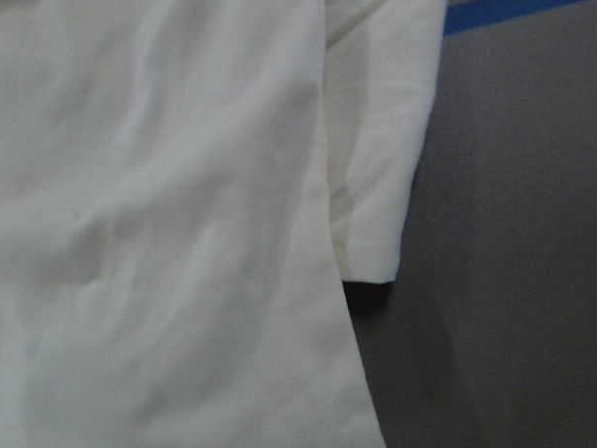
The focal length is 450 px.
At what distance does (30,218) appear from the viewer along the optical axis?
170mm

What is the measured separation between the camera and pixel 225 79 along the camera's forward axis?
159mm

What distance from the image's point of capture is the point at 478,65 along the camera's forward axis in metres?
0.154

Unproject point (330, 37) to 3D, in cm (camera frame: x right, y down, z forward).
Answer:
(1.1, -6.6, 16.0)

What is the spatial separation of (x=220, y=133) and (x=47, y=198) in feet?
0.234

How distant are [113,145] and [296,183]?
6.8cm

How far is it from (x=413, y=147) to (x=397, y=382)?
7.9cm

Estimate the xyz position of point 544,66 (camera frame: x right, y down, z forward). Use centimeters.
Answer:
(8.2, -5.3, 15.1)

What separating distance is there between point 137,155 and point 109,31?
48 millimetres

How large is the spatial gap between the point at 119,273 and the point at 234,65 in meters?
0.084

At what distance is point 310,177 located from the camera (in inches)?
6.18

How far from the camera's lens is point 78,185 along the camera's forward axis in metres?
0.166

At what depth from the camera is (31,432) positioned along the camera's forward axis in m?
0.165

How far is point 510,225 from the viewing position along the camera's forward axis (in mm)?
150

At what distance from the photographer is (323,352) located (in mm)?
153

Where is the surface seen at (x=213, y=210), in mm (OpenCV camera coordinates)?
(-30, -5, 156)

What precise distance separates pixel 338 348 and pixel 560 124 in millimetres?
104

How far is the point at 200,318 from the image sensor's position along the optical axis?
0.154 meters
